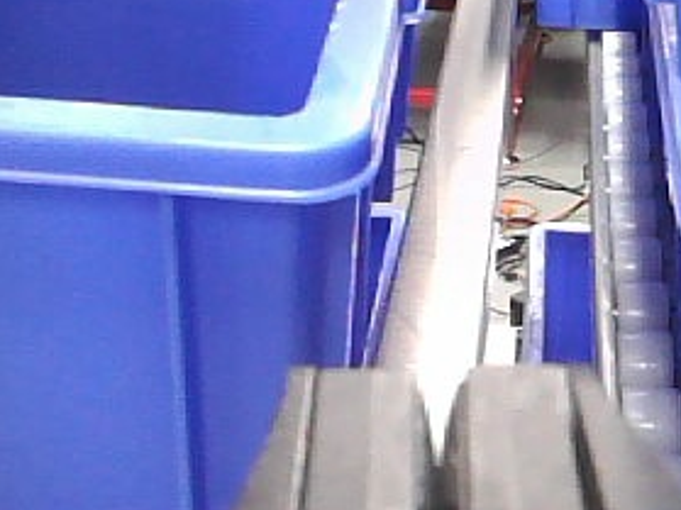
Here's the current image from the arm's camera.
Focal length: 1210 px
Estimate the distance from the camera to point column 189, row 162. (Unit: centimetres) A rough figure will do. Approx. 28 centimetres.
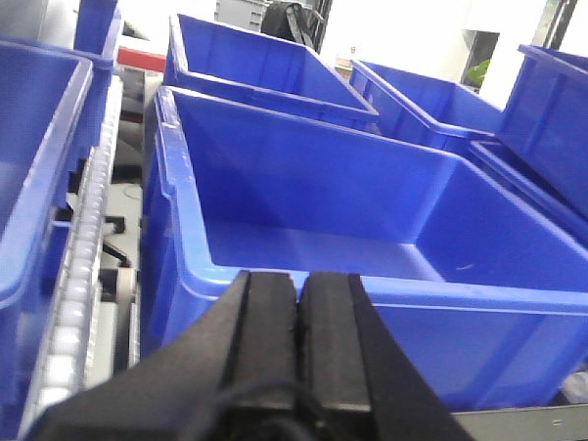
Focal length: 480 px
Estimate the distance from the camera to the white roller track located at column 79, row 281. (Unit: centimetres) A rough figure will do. Approx. 50 centimetres.
